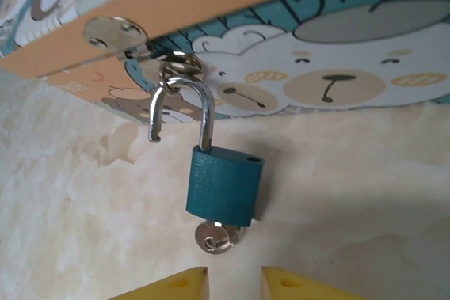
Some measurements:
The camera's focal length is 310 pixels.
Q: Give the straight-line distance between the key located at (215, 237) and the tool tip. (Unit: centimetres)
A: 2.5 cm
Q: How much should the end effector move right or left, up or down, and forward or back to get to the LOVE tin located at (360, 58)?
Options: left by 3.0 cm, up by 6.3 cm, forward by 1.0 cm | left by 3.0 cm, down by 6.3 cm, forward by 1.0 cm | right by 3.0 cm, down by 6.3 cm, forward by 1.0 cm | right by 3.0 cm, up by 6.3 cm, forward by 1.0 cm
A: right by 3.0 cm, up by 6.3 cm, forward by 1.0 cm
Q: In the gripper's frame, where vertically is the padlock located at (223, 187) compared with the gripper's line of pointing?
Options: up by 2.2 cm | down by 2.2 cm
A: up by 2.2 cm
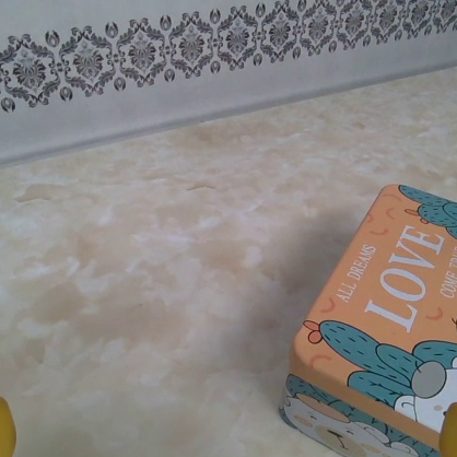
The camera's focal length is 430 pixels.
Q: Give the straight-line distance between the tin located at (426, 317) and the tool tip.
Options: 8.9 cm | 4.7 cm | 2.5 cm | 16.9 cm
A: 16.9 cm
